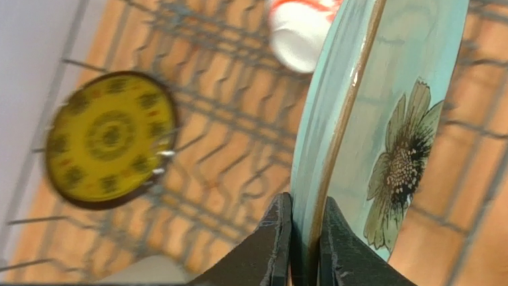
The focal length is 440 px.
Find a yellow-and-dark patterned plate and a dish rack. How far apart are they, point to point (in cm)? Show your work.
Yellow-and-dark patterned plate: pixel (110, 137), depth ≈ 44.9 cm
Dish rack: pixel (502, 90), depth ≈ 39.6 cm
Difference in the image plane ≈ 38.5 cm
Depth difference = 44.9 - 39.6 = 5.3 cm
Straight-line distance = sqrt(difference in the image plane^2 + depth difference^2) = sqrt(38.5^2 + 5.3^2) = 38.9 cm
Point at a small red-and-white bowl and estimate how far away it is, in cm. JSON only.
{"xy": [307, 4], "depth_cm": 34.5}
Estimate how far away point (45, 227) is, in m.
0.566
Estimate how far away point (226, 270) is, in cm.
8.4
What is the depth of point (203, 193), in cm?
49.2
